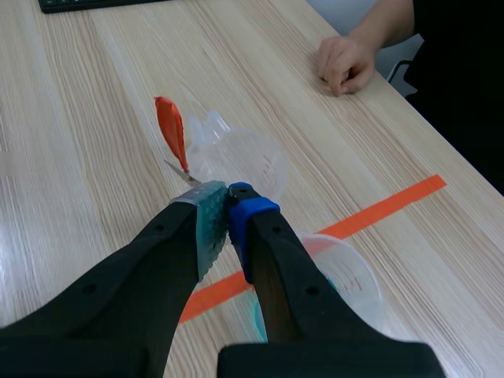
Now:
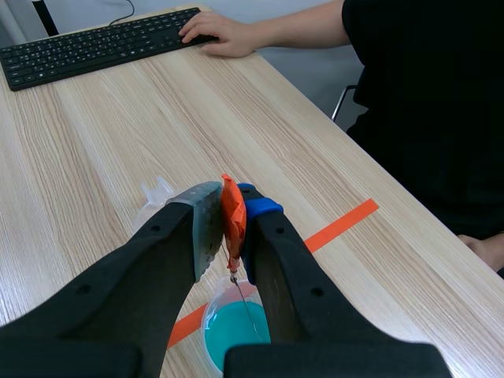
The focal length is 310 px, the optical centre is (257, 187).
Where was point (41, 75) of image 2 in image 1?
[76, 0]
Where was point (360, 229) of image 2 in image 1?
[425, 205]
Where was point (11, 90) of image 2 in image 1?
[42, 11]
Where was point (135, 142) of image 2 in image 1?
[177, 82]
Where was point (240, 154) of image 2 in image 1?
[293, 109]
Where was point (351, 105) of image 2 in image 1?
[401, 83]
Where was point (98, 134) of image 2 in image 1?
[136, 69]
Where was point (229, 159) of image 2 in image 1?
[281, 113]
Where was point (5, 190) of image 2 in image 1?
[30, 114]
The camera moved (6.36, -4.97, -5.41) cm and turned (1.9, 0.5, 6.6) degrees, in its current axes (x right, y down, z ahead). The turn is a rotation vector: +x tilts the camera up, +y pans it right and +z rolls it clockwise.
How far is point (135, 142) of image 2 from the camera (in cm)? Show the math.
In image 1: (177, 82)
Lens distortion: small
Without the rotation = (177, 82) rotated by (-1.9, -0.5, -6.6) degrees = (164, 103)
Shift in y = 103 - 142 = -39 px
Pixels from centre = 103 - 187 = -84 px
Depth = (focal length · move down - pixels from centre · move ahead) / shift = (310 · (-4.97) - (-84) · (-5.41)) / (-39) = (-1540.7 - 454.44) / (-39) = -1995.14 / (-39) = 51.2 cm
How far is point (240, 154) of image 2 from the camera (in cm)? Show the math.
In image 1: (293, 109)
Lens distortion: small
Without the rotation = (293, 109) rotated by (-1.9, -0.5, -6.6) degrees = (281, 116)
Shift in x = 281 - 240 = 41 px
Pixels from centre = 281 - 257 = 24 px
Depth = (focal length · move right - pixels from centre · move ahead) / shift = (310 · 6.36 - 24 · (-5.41)) / 41 = (1971.6 - (-129.84)) / 41 = 2101.44 / 41 = 51.3 cm
